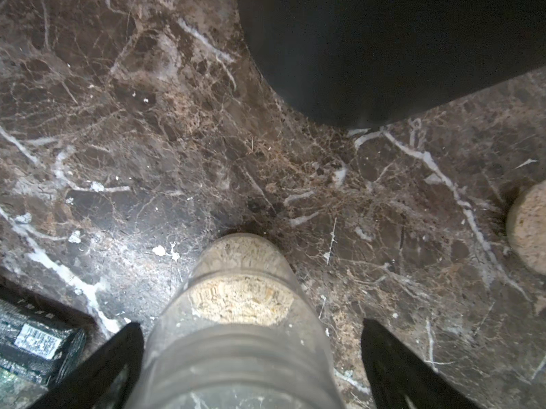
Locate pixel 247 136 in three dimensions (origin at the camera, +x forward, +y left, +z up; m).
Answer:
(0.171, 0.020, 0.048)

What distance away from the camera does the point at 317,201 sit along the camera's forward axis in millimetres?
182

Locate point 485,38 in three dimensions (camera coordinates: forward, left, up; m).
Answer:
(0.075, -0.063, 0.046)

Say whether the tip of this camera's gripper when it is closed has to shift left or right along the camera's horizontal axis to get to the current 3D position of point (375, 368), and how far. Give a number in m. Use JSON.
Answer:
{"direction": "right", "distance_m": 0.046}

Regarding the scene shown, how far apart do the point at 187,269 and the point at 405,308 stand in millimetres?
178

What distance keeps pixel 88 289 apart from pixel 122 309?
1.16 inches

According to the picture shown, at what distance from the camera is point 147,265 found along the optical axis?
167mm

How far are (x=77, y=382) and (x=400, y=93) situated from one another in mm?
160

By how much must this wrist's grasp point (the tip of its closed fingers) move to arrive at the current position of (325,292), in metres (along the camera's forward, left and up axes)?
(0.093, -0.049, -0.015)

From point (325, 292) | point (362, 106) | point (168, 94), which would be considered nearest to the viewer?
point (362, 106)

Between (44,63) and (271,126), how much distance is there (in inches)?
6.65

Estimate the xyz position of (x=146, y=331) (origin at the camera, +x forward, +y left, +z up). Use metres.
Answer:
(0.171, 0.100, -0.093)

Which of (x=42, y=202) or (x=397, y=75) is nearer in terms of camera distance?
(x=397, y=75)

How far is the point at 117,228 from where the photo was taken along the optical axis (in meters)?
0.16

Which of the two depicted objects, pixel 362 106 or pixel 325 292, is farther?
pixel 325 292

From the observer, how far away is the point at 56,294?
0.16 meters

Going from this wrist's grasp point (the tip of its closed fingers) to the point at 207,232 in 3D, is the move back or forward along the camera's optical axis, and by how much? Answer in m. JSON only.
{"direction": "forward", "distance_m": 0.077}

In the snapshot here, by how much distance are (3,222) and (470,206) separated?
36.0 cm

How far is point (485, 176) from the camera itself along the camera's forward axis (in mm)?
199

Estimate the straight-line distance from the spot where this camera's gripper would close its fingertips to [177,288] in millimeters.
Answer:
102

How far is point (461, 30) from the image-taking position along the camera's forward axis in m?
0.07

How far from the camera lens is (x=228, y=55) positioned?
16.5 centimetres

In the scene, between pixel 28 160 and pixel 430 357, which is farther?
pixel 430 357

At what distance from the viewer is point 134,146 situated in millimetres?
160

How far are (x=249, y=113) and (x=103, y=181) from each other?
0.12m

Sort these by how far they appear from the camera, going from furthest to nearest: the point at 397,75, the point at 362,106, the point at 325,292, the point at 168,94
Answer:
the point at 325,292, the point at 168,94, the point at 362,106, the point at 397,75

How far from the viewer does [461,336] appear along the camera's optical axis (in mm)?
206
